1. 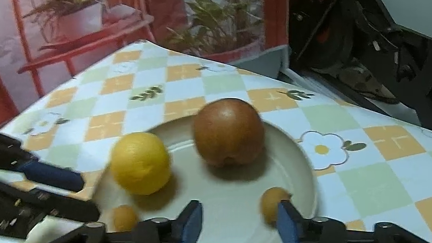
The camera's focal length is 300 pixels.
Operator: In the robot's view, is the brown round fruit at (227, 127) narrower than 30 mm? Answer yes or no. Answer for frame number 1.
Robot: No
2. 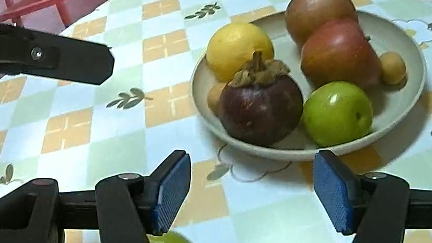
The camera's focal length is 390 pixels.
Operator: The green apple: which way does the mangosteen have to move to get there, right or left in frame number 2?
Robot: Right
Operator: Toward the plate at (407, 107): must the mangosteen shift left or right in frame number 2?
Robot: Right
